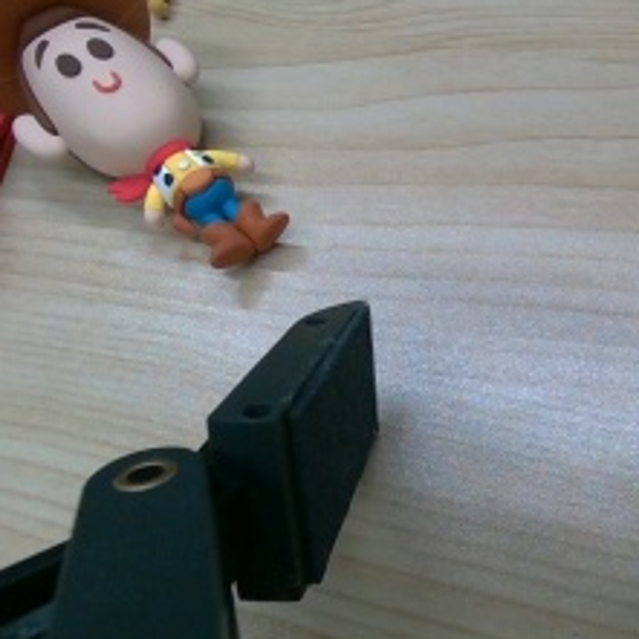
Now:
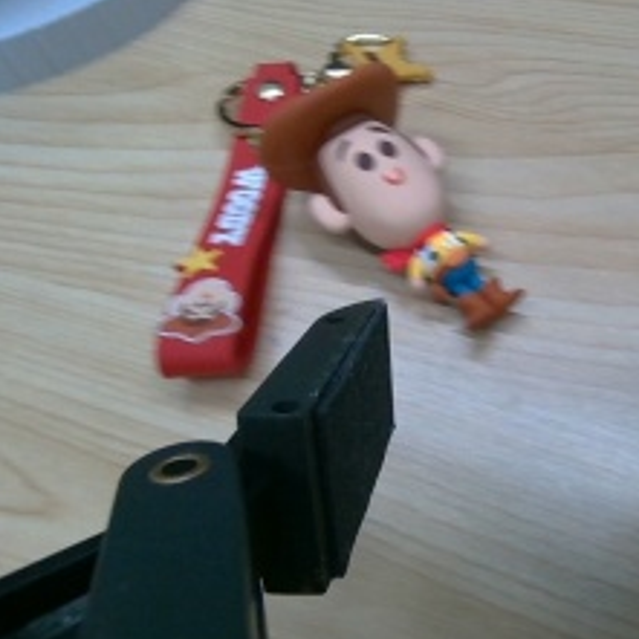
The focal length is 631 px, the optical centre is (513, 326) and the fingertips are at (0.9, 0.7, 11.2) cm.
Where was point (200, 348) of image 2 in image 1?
out of view
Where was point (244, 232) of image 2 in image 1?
out of view
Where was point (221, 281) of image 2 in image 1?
out of view
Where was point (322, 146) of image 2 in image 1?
[22, 51]
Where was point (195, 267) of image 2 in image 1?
out of view
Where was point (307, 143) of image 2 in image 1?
[1, 48]
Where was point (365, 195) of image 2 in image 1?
[74, 108]
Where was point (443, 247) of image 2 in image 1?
[179, 167]
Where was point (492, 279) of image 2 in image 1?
[251, 203]
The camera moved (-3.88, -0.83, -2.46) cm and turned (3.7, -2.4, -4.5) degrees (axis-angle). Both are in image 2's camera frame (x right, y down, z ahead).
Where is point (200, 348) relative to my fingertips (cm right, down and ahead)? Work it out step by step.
In image 1: out of view, so can't triangulate
Depth ≈ 13.1 cm
Right of the camera = (x - centre x) * depth / focal length = (200 - 513) * 13.1 / 631 = -6.5 cm
Down from the camera = (y - centre y) * depth / focal length = (348 - 326) * 13.1 / 631 = 0.5 cm
From the fingertips = (right, down, depth) - fingertips = (-6.5, 0.5, 13.1) - (0.9, 0.7, 11.2) = (-7.4, -0.2, 1.9) cm
Between the fingers? no
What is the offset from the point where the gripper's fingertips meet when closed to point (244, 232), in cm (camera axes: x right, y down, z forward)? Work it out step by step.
In image 1: out of view, so can't triangulate
Depth ≈ 15.4 cm
Right of the camera = (x - centre x) * depth / focal length = (244 - 513) * 15.4 / 631 = -6.6 cm
Down from the camera = (y - centre y) * depth / focal length = (232 - 326) * 15.4 / 631 = -2.3 cm
From the fingertips = (right, down, depth) - fingertips = (-6.6, -2.3, 15.4) - (0.9, 0.7, 11.2) = (-7.5, -3.0, 4.2) cm
Between the fingers? no
